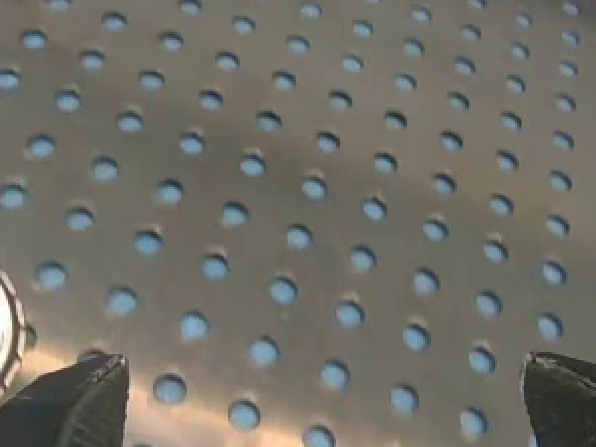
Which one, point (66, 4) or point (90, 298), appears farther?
point (66, 4)

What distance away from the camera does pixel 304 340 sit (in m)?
0.180

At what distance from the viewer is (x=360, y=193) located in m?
0.209

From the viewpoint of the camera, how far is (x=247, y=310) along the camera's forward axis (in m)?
0.180

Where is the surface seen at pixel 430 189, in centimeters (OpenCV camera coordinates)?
(3.5, -0.9, 21.7)

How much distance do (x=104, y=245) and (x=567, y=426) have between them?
11.7 centimetres

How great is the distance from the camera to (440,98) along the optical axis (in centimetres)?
23.9

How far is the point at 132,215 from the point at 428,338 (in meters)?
0.076

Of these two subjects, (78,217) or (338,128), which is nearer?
(78,217)

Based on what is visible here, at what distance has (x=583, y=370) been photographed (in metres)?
0.094

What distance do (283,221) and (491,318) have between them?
5.7cm

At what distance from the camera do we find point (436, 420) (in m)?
0.176

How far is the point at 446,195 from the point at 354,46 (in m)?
0.057

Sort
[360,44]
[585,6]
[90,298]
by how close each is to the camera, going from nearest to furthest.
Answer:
1. [90,298]
2. [360,44]
3. [585,6]

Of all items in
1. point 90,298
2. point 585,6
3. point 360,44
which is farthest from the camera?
point 585,6

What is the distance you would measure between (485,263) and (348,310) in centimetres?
4.2

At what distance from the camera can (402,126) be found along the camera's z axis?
0.231 meters

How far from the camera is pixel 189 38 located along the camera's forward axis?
0.744ft

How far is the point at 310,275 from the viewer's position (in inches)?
7.50

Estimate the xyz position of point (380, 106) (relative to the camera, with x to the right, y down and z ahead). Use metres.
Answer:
(0.023, -0.033, 0.231)

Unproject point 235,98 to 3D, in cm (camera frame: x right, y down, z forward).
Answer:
(-1.7, -3.4, 21.8)

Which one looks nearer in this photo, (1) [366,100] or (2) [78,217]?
(2) [78,217]

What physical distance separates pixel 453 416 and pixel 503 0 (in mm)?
157
